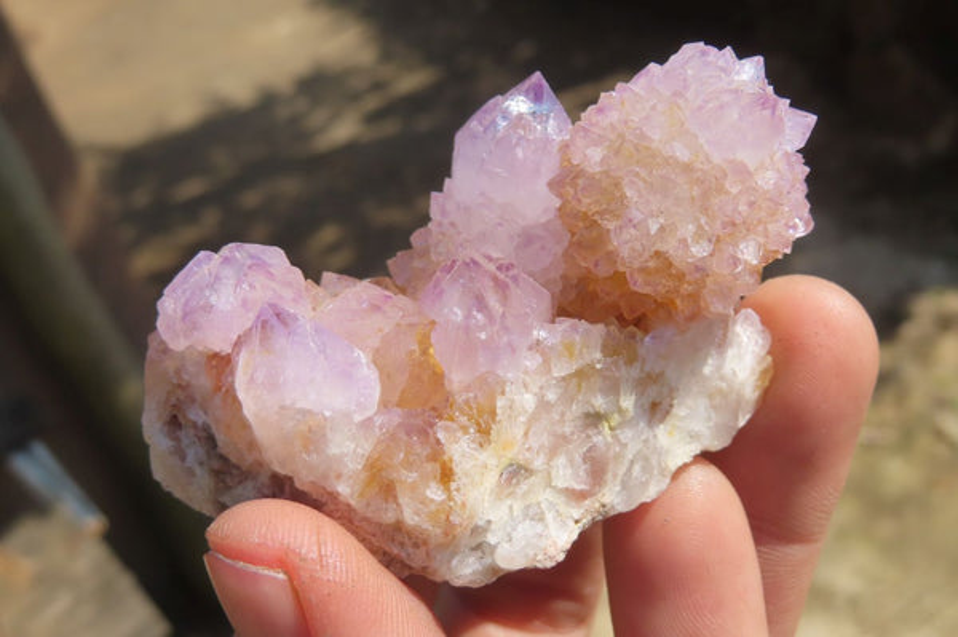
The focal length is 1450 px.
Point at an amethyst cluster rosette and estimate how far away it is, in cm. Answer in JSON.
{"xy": [503, 328], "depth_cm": 15.2}
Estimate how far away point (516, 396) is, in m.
0.156
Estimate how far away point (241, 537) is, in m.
0.144
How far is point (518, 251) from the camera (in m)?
0.162
